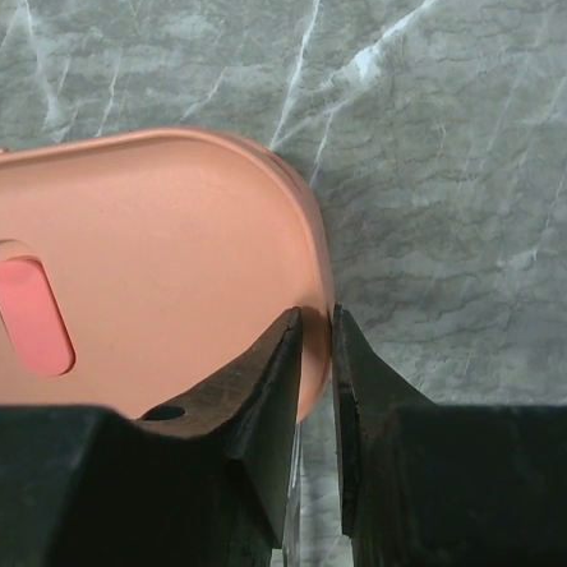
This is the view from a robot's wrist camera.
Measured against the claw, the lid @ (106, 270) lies left.
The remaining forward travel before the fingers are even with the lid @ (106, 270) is 1.1cm.
